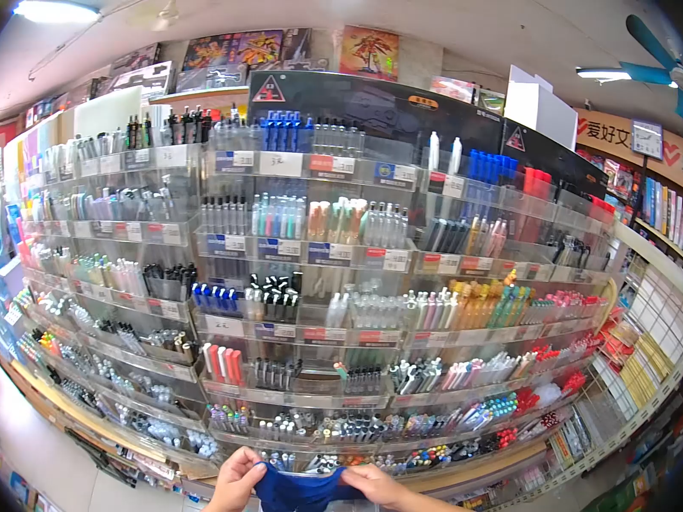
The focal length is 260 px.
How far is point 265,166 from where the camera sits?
0.31 meters

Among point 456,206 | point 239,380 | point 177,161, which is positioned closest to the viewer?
point 177,161

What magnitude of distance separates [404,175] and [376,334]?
0.21 metres

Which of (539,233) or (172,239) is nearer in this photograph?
(172,239)

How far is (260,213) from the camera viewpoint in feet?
0.98

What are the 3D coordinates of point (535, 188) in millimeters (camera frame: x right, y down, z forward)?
(347, -120, 364)

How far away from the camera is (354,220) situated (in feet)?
1.01

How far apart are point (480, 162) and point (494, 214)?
8.8 centimetres

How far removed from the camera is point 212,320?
320 millimetres

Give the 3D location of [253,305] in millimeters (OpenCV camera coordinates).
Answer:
(-108, 60, 306)

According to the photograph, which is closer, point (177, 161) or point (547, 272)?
point (177, 161)

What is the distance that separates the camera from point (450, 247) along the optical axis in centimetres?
33.8

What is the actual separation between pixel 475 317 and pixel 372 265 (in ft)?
0.59

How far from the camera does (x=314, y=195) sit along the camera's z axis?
353mm

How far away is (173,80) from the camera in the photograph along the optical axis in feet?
4.49

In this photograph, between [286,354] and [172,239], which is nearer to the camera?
[172,239]

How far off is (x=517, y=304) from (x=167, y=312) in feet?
1.74

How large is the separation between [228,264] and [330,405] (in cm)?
25.6

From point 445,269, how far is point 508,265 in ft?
0.37

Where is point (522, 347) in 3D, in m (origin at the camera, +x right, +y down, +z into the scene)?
(0.384, 0.192, 0.434)

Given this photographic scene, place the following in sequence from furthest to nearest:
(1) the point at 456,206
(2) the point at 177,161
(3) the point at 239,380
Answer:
(1) the point at 456,206
(3) the point at 239,380
(2) the point at 177,161

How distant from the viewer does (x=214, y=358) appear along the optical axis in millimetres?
326

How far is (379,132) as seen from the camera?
35.4 cm
